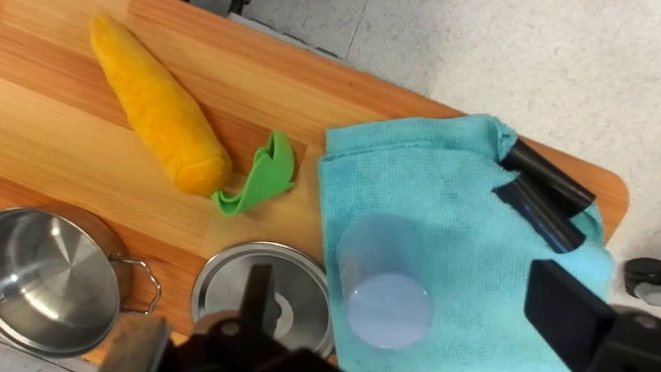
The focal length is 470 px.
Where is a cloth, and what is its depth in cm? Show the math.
Position in the image: (477, 316)
Endpoints: (324, 257), (603, 241)
Span in the image = √((603 - 324)² + (257 - 241)²) = 279 px
Actual span ≈ 15.0 cm
Distance from the camera = focal length × actual span / span in the image = 470 × 15.0 / 279 = 25.3 cm
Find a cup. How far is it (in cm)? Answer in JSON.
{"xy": [391, 310], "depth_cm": 20.4}
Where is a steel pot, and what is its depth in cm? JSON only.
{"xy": [43, 277], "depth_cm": 31.1}
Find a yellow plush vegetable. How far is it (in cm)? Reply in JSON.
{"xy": [161, 111], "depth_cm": 23.3}
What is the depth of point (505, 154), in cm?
24.3
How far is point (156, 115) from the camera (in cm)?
23.2
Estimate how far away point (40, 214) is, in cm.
29.1
